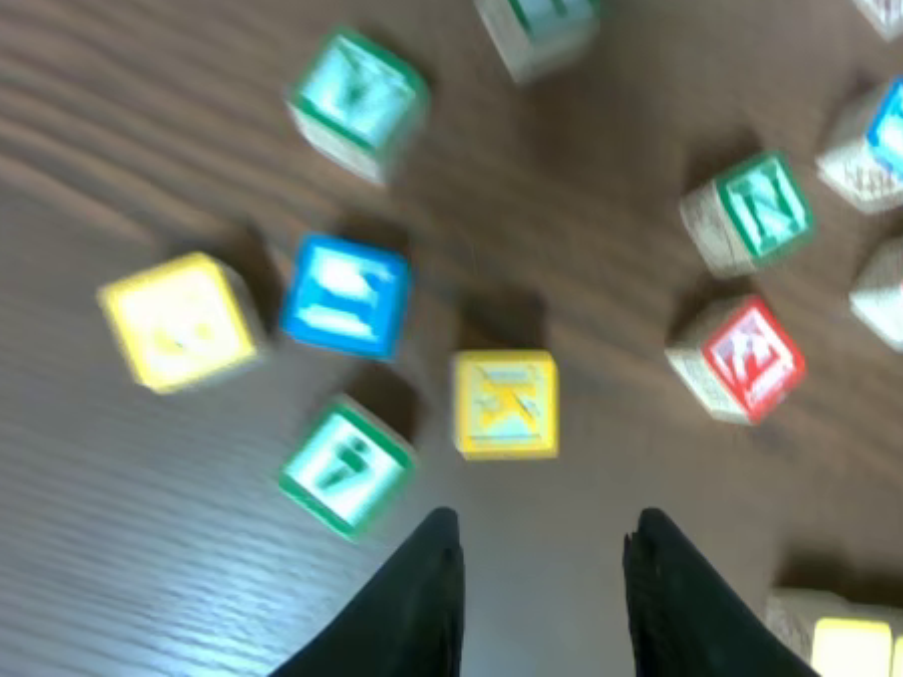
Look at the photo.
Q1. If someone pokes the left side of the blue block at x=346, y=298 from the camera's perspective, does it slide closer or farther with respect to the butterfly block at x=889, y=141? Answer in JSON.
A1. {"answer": "closer"}

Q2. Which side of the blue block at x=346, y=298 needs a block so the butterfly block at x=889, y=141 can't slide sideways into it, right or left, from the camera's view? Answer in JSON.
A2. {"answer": "right"}

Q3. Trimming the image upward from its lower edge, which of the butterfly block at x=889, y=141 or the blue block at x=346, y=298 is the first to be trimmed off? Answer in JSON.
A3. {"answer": "the blue block"}

